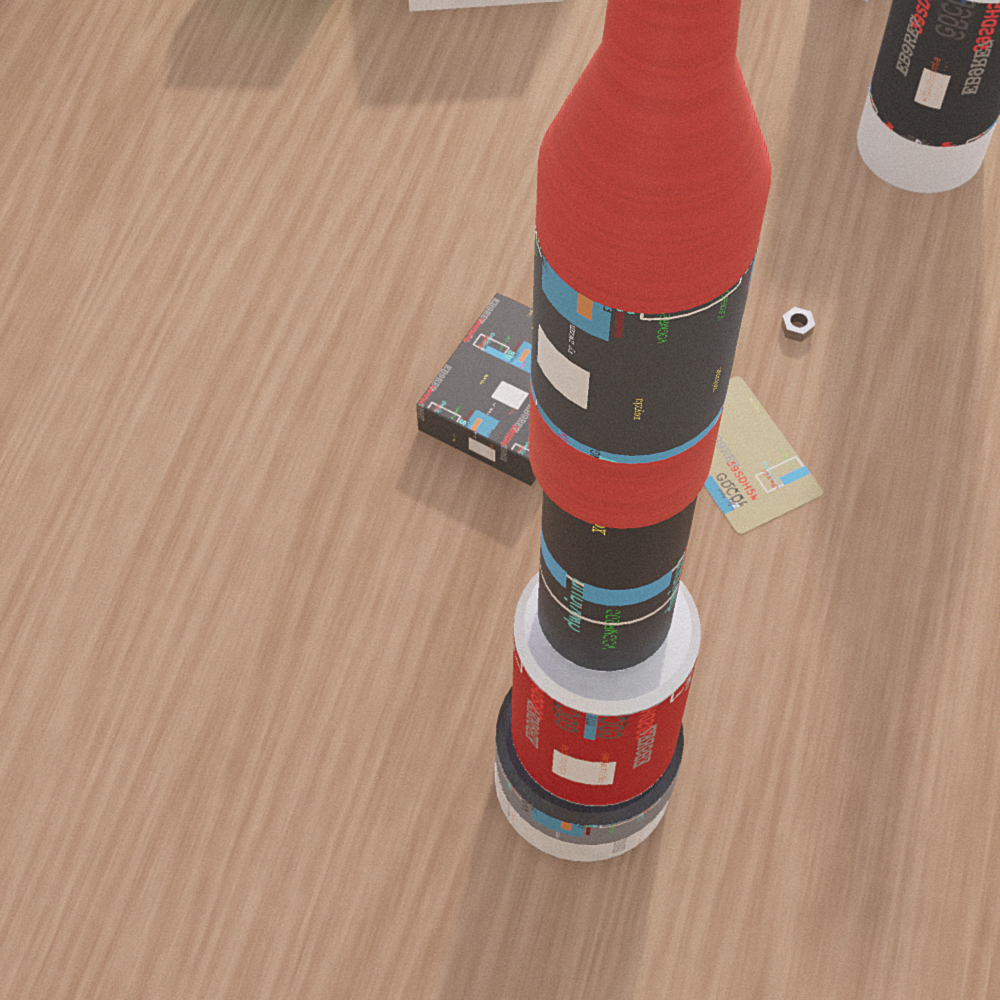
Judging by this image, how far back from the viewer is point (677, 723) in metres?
0.72

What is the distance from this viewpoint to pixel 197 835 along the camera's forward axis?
2.697 ft

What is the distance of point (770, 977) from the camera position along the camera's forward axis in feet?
2.59

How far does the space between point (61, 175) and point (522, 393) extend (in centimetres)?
32.3

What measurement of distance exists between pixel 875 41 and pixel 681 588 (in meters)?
0.53

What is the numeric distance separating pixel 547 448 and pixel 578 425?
0.03m

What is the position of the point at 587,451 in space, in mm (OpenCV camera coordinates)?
(26, -14, 512)

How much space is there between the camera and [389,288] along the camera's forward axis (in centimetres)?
98.4

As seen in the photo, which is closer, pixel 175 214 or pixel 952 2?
pixel 952 2

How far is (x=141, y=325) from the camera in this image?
970 millimetres

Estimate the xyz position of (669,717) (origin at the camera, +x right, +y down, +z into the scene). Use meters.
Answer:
(0.068, 0.087, 0.693)

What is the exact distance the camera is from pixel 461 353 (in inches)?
36.57

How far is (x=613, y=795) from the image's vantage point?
2.436 ft

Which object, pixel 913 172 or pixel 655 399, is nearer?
pixel 655 399

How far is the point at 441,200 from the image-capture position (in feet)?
3.33

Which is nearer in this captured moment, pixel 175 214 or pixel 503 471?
pixel 503 471
